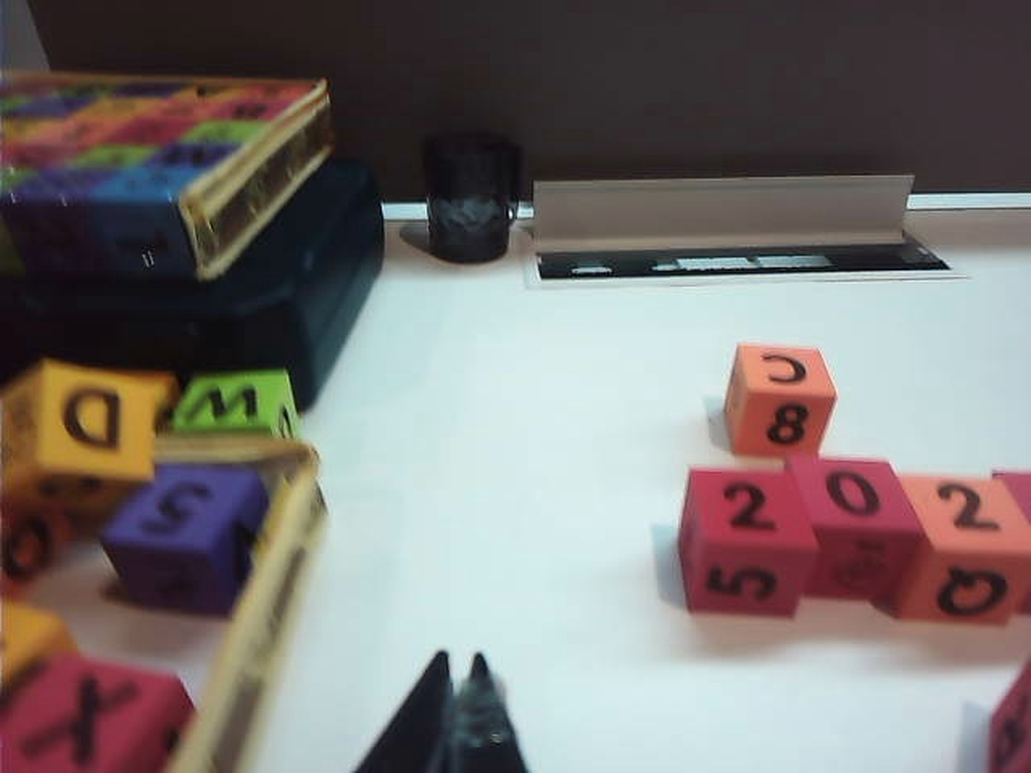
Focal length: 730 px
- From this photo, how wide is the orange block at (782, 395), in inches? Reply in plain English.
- roughly 2.5 in
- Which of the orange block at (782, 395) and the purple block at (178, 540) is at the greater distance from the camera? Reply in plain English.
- Farther: the orange block
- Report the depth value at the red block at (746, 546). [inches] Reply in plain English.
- Its depth is about 12.8 in.
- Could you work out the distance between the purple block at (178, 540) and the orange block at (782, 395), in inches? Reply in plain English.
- My estimate is 12.7 in.
